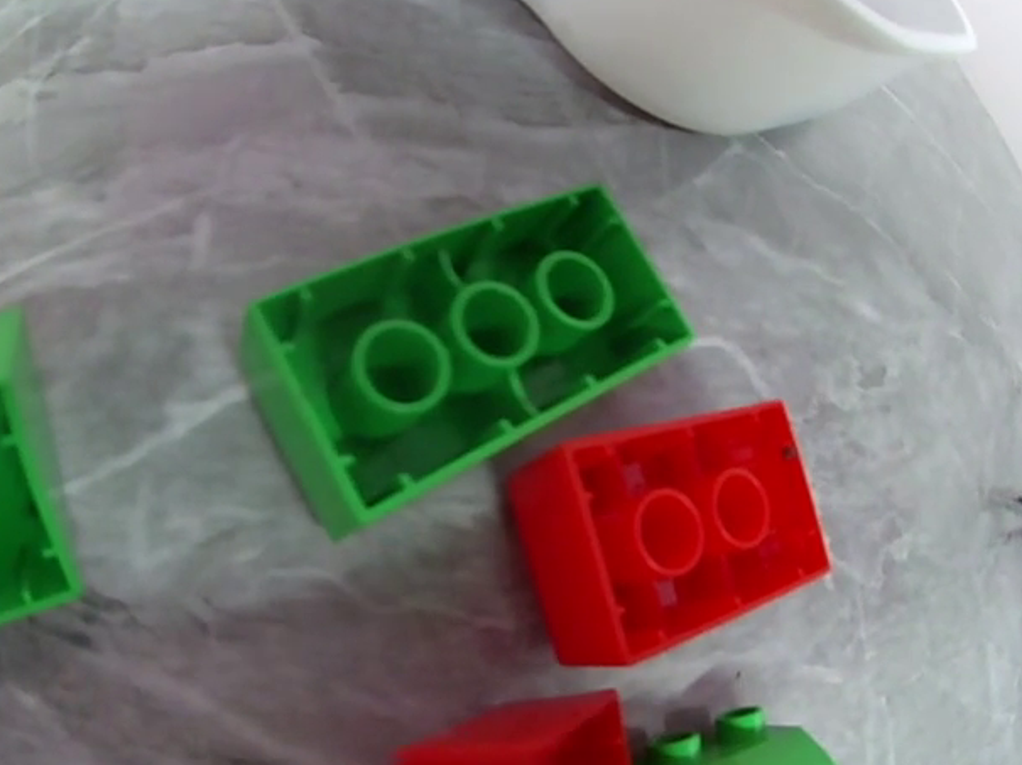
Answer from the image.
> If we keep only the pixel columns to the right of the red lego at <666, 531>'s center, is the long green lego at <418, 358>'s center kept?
No.
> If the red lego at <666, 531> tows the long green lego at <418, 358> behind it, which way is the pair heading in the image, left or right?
Right.
